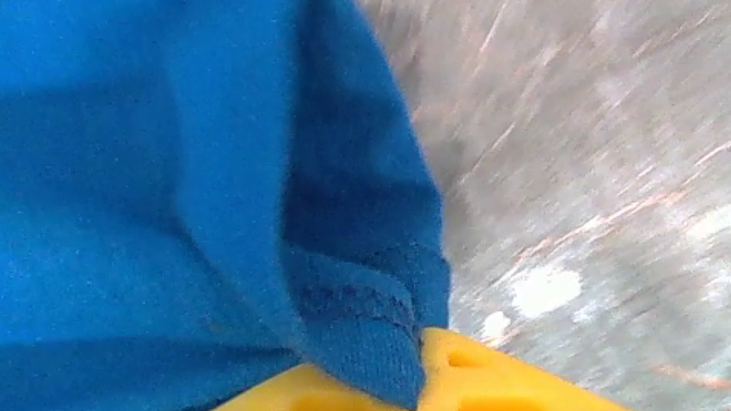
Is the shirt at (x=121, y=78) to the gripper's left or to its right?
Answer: Left for the shirt at (x=121, y=78).
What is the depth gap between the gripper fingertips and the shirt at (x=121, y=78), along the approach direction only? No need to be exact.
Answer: 0.05 meters ahead.
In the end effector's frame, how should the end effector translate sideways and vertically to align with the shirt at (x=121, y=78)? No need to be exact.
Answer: Move the gripper 0.06 meters left and 0.03 meters up.
